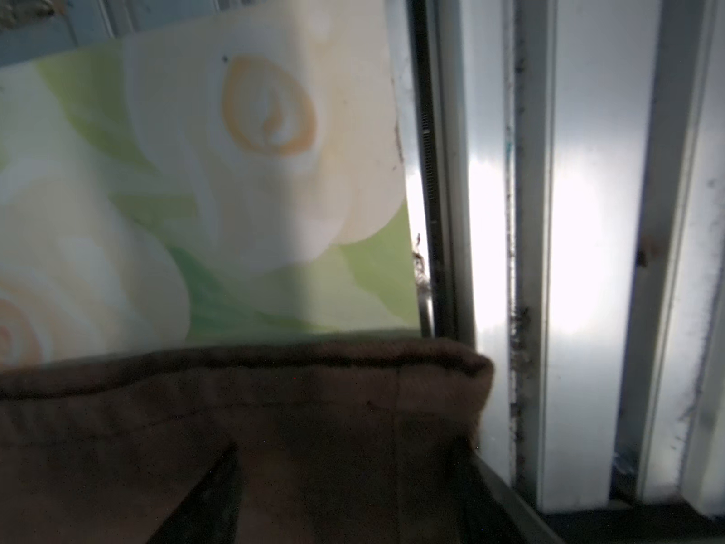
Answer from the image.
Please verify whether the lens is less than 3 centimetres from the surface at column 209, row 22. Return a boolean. False
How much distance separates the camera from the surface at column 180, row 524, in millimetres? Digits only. 60
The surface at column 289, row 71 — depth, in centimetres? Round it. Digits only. 7
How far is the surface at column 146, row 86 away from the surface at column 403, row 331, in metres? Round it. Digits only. 0.08
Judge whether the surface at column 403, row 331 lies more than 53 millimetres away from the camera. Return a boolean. True
